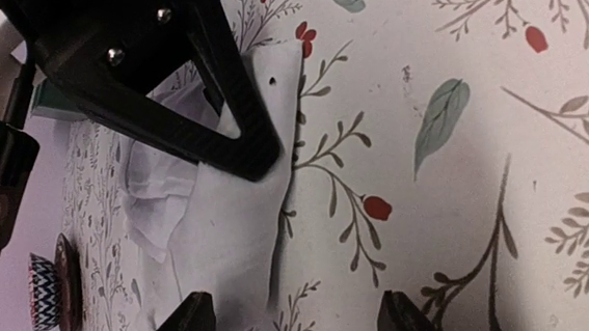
Q1. Is the white cloth at pixel (221, 245) on the gripper's line, within 1 cm? Answer yes or no.
A1. No

